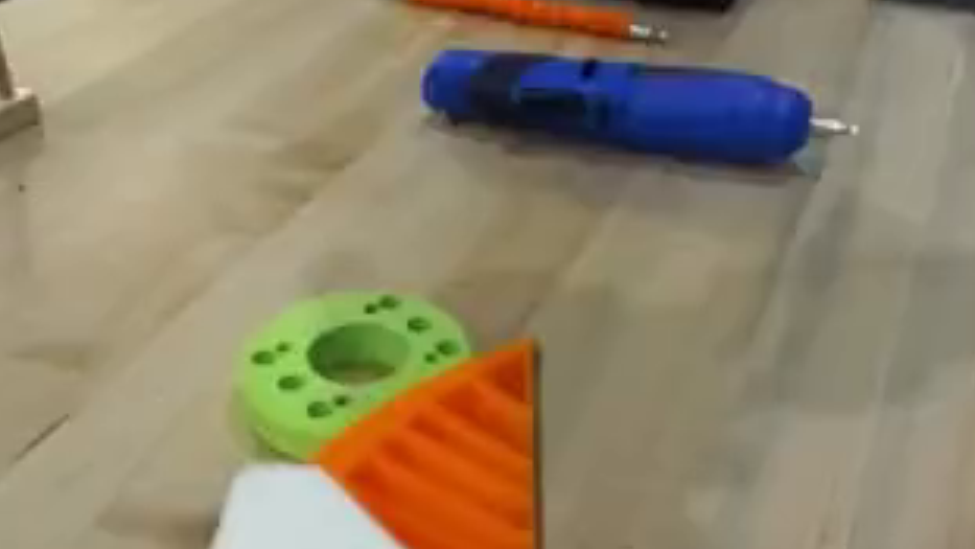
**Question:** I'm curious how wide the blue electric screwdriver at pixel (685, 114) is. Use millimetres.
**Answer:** Approx. 42 millimeters

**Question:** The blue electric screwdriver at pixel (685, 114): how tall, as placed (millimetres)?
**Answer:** Approx. 44 millimeters

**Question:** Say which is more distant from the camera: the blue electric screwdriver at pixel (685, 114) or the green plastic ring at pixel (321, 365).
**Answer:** The blue electric screwdriver

